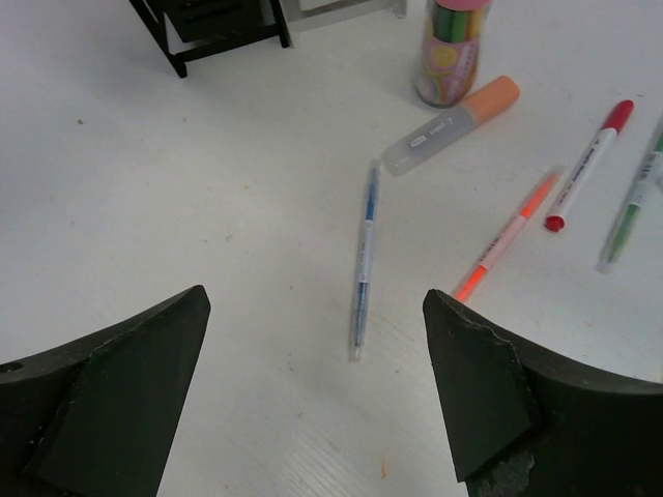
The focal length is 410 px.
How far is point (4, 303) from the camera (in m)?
0.33
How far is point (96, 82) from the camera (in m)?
0.39
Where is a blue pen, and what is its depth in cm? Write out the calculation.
Location: (374, 180)
Edges: (356, 359), (375, 161)
Apparent size = sqrt((375 - 356)**2 + (359 - 161)**2) = 199 px
True size ~ 15.6 cm
Distance from the camera = focal length * true size / apparent size = 410 * 15.6 / 199 = 32.1 cm
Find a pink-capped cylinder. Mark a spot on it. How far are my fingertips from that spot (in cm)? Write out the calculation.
Where the fingertips would meet: pixel (314, 299), depth ~ 14.9 cm
Pink-capped cylinder: pixel (445, 75), depth ~ 29.8 cm
Ahead = object depth - fingertip depth = 29.8 - 14.9 = 14.9 cm
Right of the fingertips ~ 9.1 cm
Down from the fingertips ~ -15.0 cm
Total distance = sqrt(ahead**2 + right**2 + down**2) = sqrt(14.9**2 + 9.1**2 + (-15.0)**2) = 23.0 cm
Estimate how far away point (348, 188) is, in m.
0.32
